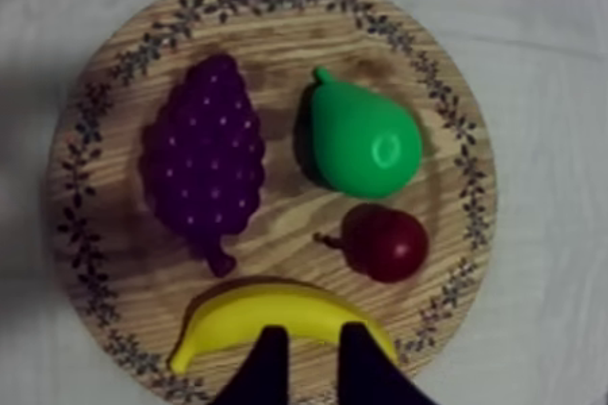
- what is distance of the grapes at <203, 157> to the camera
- Approximately 308 mm.
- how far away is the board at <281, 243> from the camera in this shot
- Approximately 367 mm.
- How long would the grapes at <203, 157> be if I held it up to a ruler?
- Approximately 128 mm.
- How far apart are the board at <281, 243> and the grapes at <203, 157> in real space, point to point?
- Approximately 92 mm.
